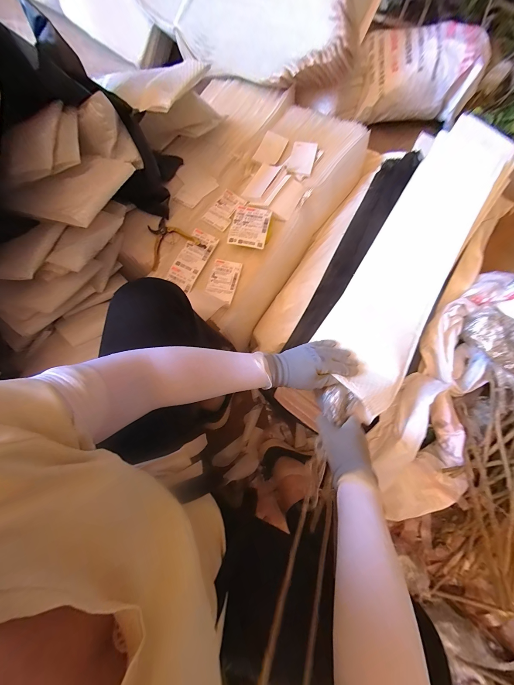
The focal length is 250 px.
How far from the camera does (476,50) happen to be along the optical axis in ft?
2.814

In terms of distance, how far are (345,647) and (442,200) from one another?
852 millimetres

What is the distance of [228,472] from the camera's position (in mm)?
682

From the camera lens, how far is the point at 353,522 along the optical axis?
302 millimetres

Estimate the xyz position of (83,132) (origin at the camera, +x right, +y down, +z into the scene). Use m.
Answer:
(-0.369, -0.446, 0.532)

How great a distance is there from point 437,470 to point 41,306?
965mm

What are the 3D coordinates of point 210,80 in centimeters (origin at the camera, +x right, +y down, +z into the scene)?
(-17.2, -95.8, 91.6)

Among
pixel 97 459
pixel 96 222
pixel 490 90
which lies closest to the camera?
pixel 97 459

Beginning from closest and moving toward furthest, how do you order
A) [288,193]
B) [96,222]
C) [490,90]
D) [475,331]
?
[96,222]
[475,331]
[288,193]
[490,90]

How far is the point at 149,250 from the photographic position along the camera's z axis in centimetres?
69.4

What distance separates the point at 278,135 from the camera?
2.655 ft

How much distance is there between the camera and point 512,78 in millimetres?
1084

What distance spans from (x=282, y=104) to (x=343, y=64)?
20.8 centimetres

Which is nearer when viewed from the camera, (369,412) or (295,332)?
(369,412)

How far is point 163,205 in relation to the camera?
2.271 ft

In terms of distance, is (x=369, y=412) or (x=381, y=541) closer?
(x=381, y=541)

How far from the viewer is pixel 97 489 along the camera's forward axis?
0.634ft

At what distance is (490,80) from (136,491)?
192.4cm

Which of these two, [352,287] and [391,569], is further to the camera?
[352,287]

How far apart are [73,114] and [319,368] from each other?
703mm

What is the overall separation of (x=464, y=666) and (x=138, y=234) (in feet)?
4.103

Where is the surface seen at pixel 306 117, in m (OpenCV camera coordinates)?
(0.165, -0.751, 0.835)

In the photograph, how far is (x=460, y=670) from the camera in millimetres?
520
